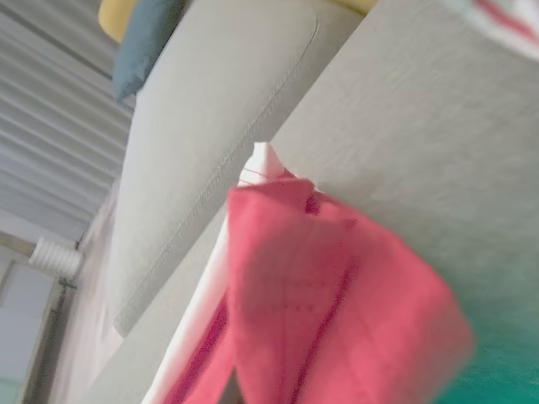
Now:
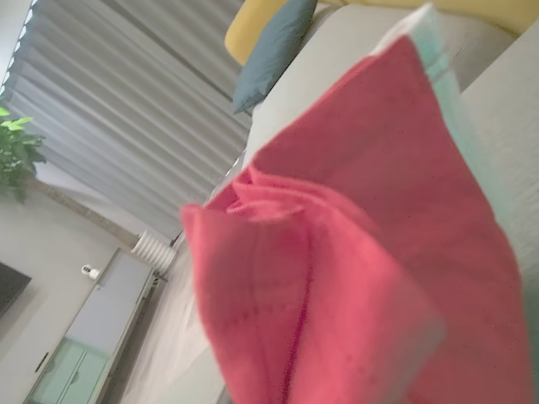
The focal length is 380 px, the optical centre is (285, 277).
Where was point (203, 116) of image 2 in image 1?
[89, 102]
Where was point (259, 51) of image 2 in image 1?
[133, 33]
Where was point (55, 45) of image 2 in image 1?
out of view
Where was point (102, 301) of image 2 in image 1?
[3, 322]
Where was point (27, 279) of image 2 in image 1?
out of view
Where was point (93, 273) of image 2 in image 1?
out of view
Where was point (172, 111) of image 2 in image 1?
[51, 100]
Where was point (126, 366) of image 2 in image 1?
[44, 388]
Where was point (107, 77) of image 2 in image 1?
out of view
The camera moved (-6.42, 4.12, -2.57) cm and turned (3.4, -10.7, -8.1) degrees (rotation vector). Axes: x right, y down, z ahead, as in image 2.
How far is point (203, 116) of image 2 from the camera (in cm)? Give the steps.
Match in image 1: (89, 102)
Lens distortion: small
Corrected for the turn = (89, 102) rotated by (-3.4, 10.7, 8.1) degrees = (197, 121)
Shift in x = 197 − 203 = -6 px, too small to triangulate
Depth by eye ≈ 358.3 cm
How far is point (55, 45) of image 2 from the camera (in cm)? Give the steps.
Match in image 1: out of view, so can't triangulate
Depth by eye ≈ 319.9 cm
